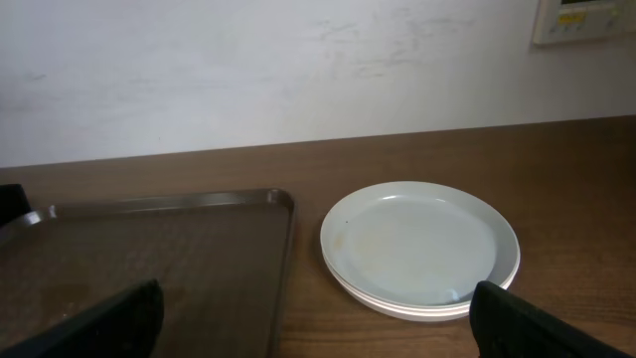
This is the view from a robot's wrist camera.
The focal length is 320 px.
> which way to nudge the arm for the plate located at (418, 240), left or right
Looks like right.
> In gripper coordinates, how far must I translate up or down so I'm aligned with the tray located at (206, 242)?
You'd move 0.159 m down.
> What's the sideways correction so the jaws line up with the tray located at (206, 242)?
0.132 m left to line up with the tray.
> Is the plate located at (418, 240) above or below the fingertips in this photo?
The plate located at (418, 240) appears above the fingertips in the photo.
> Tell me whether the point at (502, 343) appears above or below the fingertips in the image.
The point at (502, 343) appears below the fingertips in the image.
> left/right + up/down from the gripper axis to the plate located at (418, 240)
Shift 0.108 m right and 0.130 m down.
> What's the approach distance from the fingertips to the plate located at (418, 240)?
I'd say 0.211 m.
